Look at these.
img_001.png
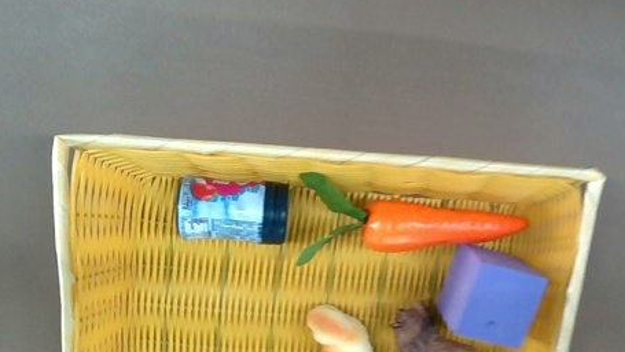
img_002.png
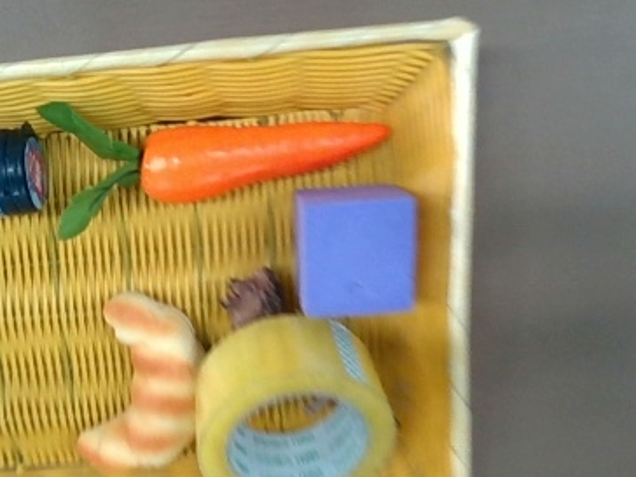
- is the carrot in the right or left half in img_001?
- Right
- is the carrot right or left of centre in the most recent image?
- Left
